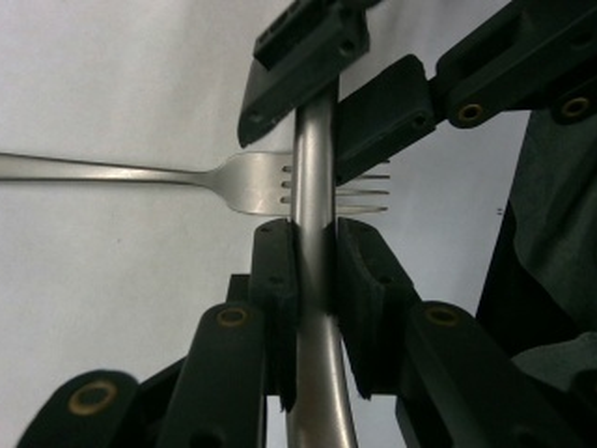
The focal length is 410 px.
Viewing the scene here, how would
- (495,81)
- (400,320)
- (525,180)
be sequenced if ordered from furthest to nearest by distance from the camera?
(525,180)
(495,81)
(400,320)

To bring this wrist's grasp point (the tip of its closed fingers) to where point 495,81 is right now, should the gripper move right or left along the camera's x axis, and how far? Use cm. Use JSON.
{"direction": "right", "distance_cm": 4.1}

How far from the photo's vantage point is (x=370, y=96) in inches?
3.83

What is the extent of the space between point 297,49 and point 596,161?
0.202 m

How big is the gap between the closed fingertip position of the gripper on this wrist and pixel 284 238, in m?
0.025

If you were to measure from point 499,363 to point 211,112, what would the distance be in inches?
5.11

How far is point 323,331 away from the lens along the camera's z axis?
0.289 ft

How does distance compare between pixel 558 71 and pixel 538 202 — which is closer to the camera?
pixel 558 71

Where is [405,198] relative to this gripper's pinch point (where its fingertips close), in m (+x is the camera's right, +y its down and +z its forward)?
(0.038, -0.018, 0.049)

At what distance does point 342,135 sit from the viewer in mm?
97

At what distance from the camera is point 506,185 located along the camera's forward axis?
0.551ft

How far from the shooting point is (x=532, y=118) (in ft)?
0.686

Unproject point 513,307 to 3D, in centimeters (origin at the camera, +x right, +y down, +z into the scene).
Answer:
(11.1, 4.3, 21.4)

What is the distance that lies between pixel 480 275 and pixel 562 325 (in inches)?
3.28

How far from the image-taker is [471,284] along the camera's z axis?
16.8 centimetres

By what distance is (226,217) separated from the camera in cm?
15.5

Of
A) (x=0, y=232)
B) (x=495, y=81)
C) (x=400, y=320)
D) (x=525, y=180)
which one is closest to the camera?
(x=400, y=320)

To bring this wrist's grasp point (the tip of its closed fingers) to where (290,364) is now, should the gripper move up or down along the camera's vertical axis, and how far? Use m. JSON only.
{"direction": "down", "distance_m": 0.018}

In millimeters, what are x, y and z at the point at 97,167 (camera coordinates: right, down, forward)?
(-75, -21, 148)

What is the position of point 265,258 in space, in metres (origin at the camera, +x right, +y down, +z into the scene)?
(-0.007, 0.007, 0.082)

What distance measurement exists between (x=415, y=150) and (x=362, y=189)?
0.087ft

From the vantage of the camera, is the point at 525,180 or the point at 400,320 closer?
the point at 400,320

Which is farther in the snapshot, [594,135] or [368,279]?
[594,135]

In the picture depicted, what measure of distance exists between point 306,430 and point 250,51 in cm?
13.2

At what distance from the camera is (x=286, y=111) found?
0.094m

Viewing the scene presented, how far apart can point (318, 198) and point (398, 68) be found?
3.7cm

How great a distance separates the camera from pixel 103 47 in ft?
0.486
